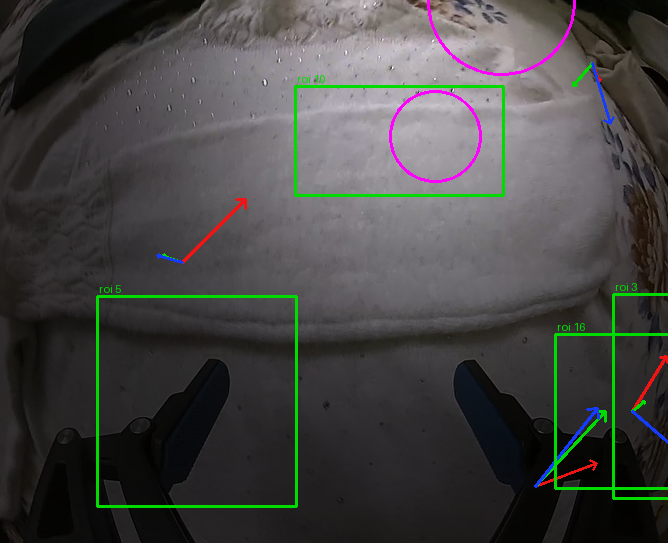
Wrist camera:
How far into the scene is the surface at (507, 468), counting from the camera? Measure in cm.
5.7cm
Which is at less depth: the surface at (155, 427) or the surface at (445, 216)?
the surface at (155, 427)
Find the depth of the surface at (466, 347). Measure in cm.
13.7cm
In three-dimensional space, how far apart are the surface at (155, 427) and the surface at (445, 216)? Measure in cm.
15.1cm
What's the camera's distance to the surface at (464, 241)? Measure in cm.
14.3cm
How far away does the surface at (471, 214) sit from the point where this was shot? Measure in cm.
14.5cm
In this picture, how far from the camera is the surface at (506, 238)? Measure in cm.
14.3cm
